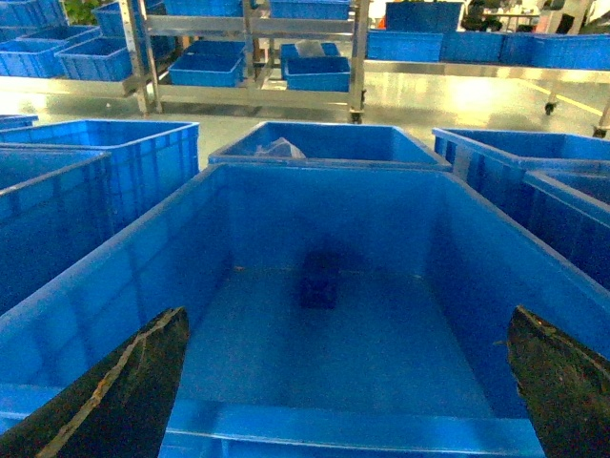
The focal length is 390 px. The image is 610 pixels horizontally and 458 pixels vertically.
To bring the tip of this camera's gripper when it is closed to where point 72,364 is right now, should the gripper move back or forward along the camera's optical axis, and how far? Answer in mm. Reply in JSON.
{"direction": "forward", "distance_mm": 118}

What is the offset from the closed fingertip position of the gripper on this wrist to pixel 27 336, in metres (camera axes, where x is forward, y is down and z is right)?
(0.083, 0.025, -0.147)

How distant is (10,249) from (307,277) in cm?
31.5

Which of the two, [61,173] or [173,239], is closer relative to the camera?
[173,239]

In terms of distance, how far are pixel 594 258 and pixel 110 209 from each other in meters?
0.624

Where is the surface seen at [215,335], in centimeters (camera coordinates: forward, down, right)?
(43.1, 11.0, -11.0)

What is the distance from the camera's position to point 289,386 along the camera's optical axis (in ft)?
1.224

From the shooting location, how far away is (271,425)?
0.136m

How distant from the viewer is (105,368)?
0.241ft

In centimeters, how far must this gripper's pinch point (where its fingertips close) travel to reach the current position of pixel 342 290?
42.5

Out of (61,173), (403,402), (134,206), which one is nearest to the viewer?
(403,402)

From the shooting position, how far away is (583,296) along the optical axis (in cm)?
22.9

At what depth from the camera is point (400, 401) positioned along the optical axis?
14.06 inches

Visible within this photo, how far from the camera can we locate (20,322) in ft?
0.599

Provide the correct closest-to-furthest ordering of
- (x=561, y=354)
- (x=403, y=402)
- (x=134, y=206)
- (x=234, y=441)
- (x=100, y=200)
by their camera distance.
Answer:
(x=561, y=354) < (x=234, y=441) < (x=403, y=402) < (x=100, y=200) < (x=134, y=206)

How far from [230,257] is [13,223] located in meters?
0.254

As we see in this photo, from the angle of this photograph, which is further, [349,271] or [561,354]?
[349,271]

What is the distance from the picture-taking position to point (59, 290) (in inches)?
8.25

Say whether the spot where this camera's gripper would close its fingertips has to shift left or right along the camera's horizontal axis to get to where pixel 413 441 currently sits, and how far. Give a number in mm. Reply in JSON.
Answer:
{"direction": "right", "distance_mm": 26}

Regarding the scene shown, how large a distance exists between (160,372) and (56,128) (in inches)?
40.46

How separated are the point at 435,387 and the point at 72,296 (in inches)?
12.47

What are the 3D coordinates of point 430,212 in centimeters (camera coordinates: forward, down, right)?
(51.9, -3.5, 15.8)

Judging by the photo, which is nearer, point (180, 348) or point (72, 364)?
point (180, 348)

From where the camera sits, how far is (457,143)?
0.786 m

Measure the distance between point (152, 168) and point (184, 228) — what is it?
0.416 metres

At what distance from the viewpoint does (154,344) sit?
0.274 feet

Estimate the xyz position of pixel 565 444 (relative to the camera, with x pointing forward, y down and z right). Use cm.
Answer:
(8.0, 4.3, 5.3)
